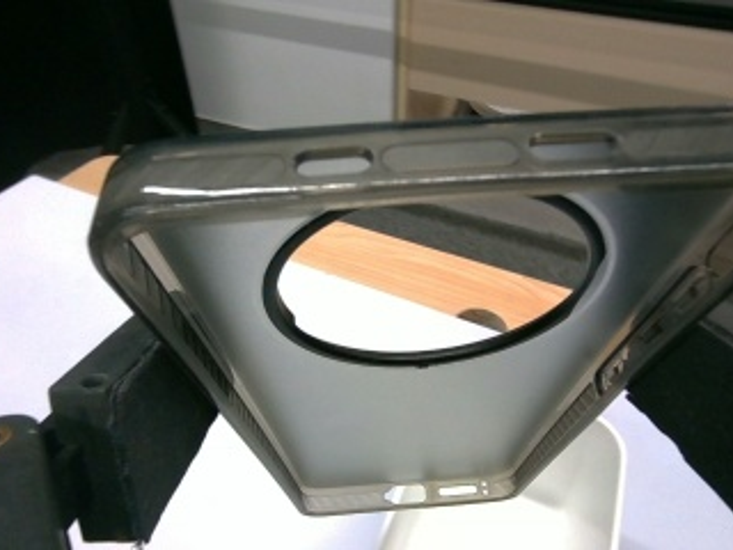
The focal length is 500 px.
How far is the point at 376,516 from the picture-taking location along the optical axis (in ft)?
1.007

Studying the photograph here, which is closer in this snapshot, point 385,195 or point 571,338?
point 385,195

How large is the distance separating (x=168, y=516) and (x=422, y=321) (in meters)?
0.234

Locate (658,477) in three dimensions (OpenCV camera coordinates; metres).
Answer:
(0.192, 0.133, 0.319)

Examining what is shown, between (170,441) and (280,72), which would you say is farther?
(280,72)

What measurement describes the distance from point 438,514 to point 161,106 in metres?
1.564

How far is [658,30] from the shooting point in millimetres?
1078

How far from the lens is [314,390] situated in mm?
88

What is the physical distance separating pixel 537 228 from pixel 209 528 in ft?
4.568

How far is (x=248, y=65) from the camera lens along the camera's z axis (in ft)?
5.264

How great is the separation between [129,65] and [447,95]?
894 millimetres

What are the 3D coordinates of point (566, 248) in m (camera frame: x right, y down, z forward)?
(0.590, -0.077, 1.442)

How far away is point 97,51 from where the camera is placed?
4.249ft

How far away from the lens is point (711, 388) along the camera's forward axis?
0.073m

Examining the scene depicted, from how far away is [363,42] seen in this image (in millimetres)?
1400

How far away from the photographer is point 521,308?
445 mm

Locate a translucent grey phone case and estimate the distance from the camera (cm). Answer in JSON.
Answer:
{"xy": [447, 333], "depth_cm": 41.4}

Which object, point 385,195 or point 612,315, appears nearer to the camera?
point 385,195
